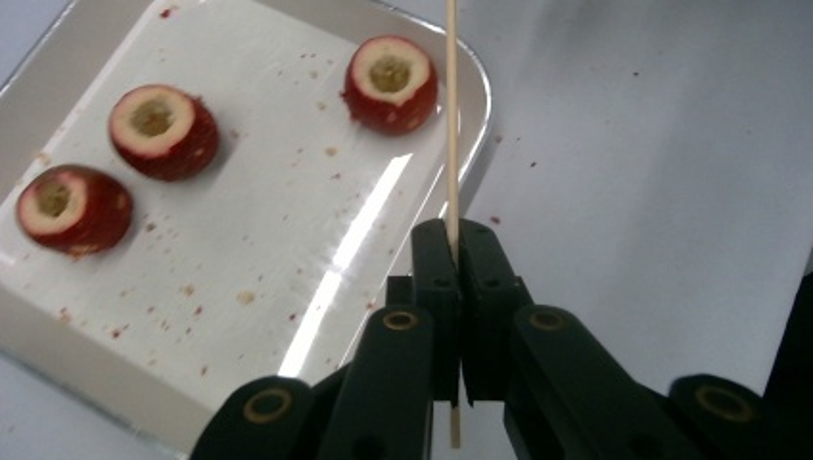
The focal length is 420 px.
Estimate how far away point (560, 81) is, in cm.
15.3
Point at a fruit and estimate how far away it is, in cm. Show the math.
Pixel: (162, 127)
Edges: (130, 165), (197, 98)
Apparent size = sqrt((197 - 130)^2 + (165 - 98)^2) = 95 px
Actual size ≈ 2.9 cm
Distance = focal length * actual size / apparent size = 420 * 2.9 / 95 = 12.8 cm
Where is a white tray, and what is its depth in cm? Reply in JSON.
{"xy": [229, 298], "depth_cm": 13.6}
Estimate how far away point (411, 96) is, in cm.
12.9
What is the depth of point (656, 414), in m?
0.050
